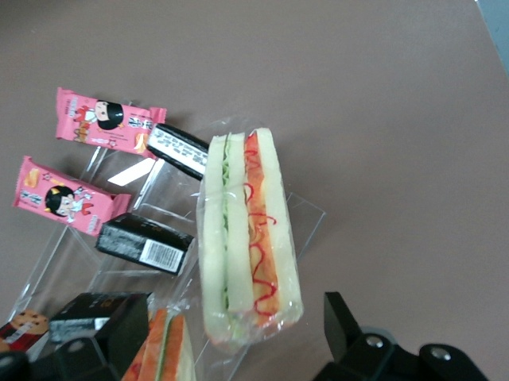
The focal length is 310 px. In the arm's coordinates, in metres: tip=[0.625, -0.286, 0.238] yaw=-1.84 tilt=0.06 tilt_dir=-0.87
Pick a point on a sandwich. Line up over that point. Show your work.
Sandwich: at (249, 239)
Spot straight below the gripper: (238, 294)
Error right in the picture ≈ 0.005 m
Error up in the picture ≈ 0.023 m
Picture right, in the arm's axes = (cos(yaw), sin(yaw)) = (cos(-1.84), sin(-1.84)) = (-0.266, -0.964)
Picture up, in the arm's axes = (-sin(yaw), cos(yaw)) = (0.964, -0.266)
Move = error right * picture right + error up * picture up = 0.005 * (-0.266, -0.964) + 0.023 * (0.964, -0.266) = (0.021, -0.011) m
Goal = tip + move = (0.625, -0.286) + (0.021, -0.011) = (0.646, -0.297) m
Length of the move = sqrt(0.021^2 + (-0.011)^2) = 0.024 m
Lined up to begin with (within 0.02 m)? 0.024 >= 0.02, so no
